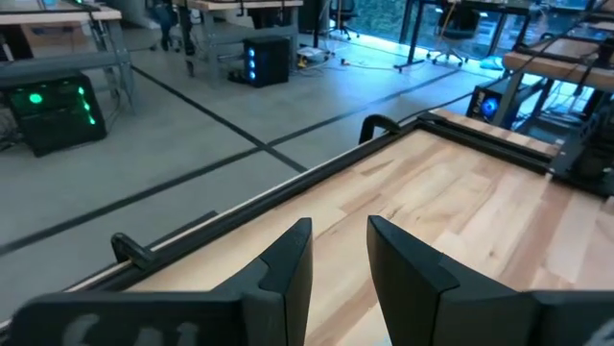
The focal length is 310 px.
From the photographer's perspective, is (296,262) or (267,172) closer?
(296,262)

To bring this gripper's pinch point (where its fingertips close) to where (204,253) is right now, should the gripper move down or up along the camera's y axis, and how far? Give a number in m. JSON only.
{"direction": "down", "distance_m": 0.090}

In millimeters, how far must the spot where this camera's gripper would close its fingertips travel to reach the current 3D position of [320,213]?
421

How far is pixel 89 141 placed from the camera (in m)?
2.349

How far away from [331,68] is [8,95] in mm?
3351

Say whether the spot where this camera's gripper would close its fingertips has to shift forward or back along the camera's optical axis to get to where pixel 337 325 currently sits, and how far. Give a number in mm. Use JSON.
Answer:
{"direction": "forward", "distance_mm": 255}

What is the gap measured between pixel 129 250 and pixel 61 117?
94.08 inches

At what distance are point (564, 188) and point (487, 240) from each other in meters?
0.282

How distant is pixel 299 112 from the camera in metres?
2.995

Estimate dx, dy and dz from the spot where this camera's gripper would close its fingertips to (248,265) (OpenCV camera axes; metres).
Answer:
(-0.024, 0.001, -0.040)

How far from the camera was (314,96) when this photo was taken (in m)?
3.380

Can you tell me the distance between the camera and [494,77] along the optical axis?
434.2 cm

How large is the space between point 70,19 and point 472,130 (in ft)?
8.493

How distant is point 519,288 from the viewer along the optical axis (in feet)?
1.377

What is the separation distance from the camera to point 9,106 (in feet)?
6.424

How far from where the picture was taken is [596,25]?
6.995ft

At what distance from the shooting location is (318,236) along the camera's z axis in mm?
482

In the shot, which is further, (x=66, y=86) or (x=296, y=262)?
(x=66, y=86)

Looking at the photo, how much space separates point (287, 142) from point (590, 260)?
2148 millimetres

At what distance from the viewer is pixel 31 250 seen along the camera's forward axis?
1.474m

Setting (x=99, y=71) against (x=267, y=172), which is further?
(x=99, y=71)

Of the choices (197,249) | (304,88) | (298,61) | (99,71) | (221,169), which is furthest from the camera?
(298,61)

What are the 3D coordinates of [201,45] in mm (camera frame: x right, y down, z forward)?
(-1264, -1522, 3609)

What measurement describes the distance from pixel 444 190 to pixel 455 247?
152 millimetres

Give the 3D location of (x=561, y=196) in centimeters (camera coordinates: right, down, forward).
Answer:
(49.5, 4.0, 60.5)

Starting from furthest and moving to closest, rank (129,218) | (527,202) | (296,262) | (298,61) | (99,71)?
(298,61), (99,71), (129,218), (527,202), (296,262)

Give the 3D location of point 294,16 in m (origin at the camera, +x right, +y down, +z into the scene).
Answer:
(-0.186, -1.834, 3.565)
